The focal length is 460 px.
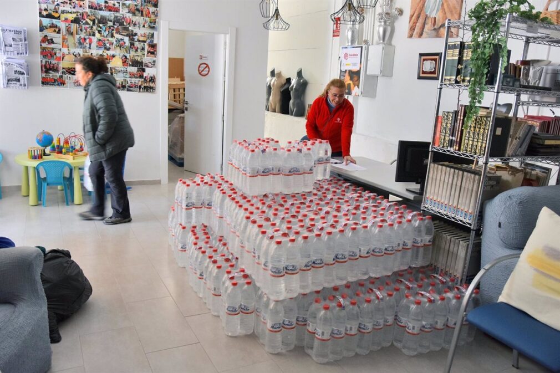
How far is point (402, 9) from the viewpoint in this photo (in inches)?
256

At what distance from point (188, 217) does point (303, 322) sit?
1480 millimetres

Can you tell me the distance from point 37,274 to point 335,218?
176 centimetres

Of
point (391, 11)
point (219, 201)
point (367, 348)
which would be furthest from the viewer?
point (391, 11)

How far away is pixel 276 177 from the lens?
3.44 meters

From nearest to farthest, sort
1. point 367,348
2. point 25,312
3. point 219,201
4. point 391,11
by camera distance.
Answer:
point 25,312
point 367,348
point 219,201
point 391,11

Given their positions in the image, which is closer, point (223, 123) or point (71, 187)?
point (71, 187)

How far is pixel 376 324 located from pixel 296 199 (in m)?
1.07

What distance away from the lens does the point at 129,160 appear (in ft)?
21.1

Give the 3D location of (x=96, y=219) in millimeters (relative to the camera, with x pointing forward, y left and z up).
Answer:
(4996, 1985, -360)

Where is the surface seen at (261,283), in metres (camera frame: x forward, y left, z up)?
(2.75, 0.11, -0.58)

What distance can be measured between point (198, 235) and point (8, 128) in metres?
3.57

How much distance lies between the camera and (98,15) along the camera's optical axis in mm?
5855

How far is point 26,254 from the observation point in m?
2.34

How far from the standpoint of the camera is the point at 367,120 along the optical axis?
7.39 metres

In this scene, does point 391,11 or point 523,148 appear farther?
point 391,11

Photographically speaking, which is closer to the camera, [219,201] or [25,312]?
[25,312]

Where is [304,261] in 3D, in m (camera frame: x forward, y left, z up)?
(2.68, -0.14, -0.44)

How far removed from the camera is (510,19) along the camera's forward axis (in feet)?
8.84

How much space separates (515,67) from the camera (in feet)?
10.4

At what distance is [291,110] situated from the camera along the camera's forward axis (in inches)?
358

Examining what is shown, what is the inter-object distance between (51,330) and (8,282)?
63 centimetres

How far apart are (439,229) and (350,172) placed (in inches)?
41.0
